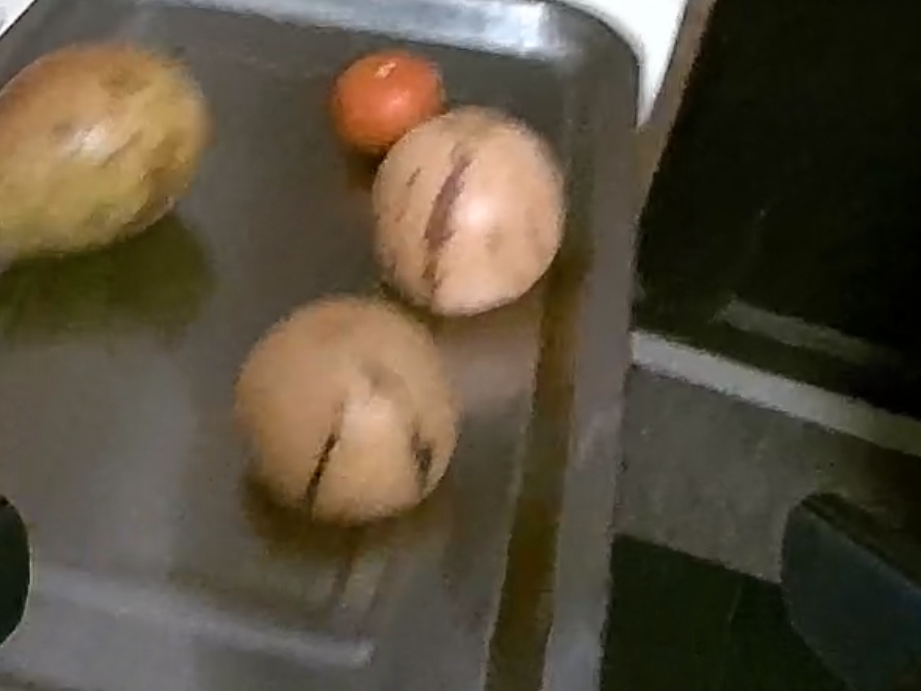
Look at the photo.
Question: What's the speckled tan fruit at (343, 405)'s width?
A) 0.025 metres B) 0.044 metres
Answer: B)

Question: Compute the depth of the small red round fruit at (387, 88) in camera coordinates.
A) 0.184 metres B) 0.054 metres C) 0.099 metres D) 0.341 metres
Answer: D)

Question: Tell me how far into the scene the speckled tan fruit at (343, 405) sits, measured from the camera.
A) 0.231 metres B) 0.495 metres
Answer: A)

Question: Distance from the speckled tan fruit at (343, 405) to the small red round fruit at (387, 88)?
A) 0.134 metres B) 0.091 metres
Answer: A)

